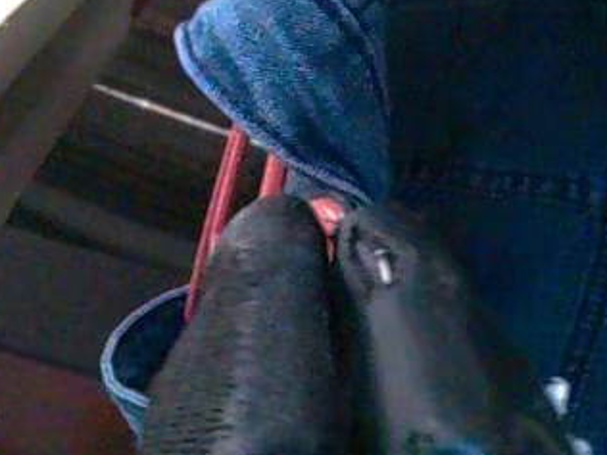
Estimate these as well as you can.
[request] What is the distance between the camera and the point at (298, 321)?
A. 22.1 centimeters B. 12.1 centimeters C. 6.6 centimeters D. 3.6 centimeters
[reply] C
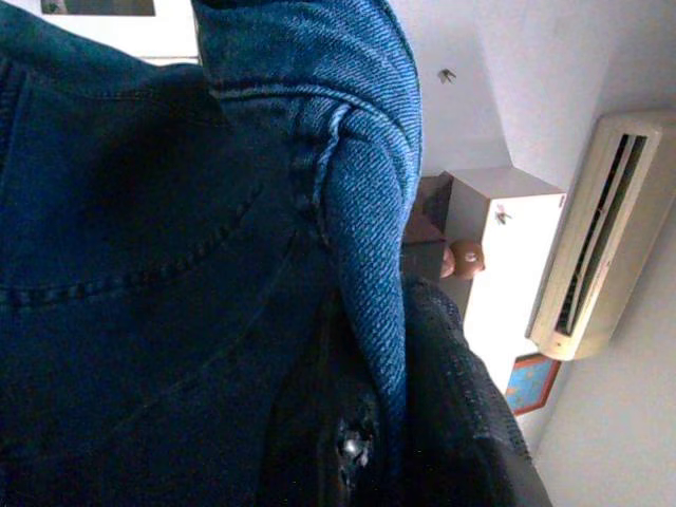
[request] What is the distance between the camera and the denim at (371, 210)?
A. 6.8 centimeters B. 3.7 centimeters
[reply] A
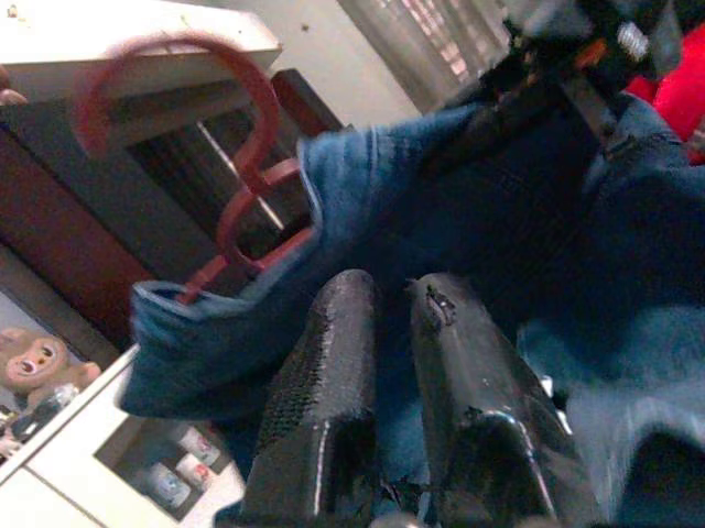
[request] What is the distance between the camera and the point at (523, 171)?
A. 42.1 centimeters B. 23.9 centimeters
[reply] B
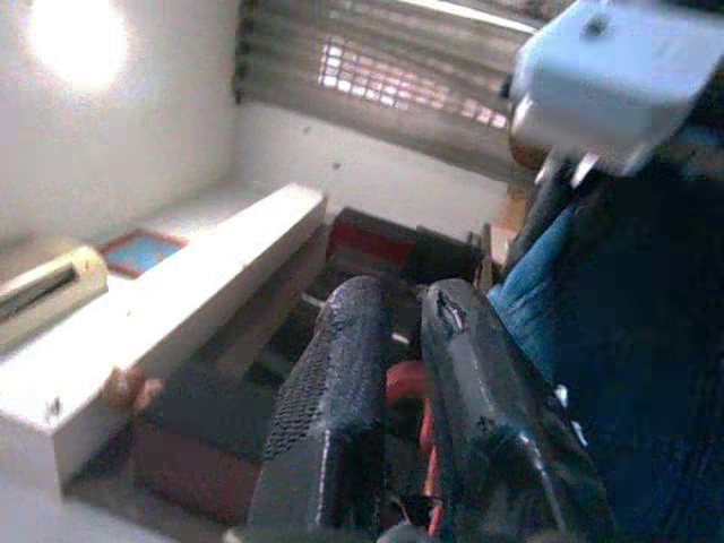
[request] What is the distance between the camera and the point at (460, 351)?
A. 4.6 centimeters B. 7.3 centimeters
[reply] B
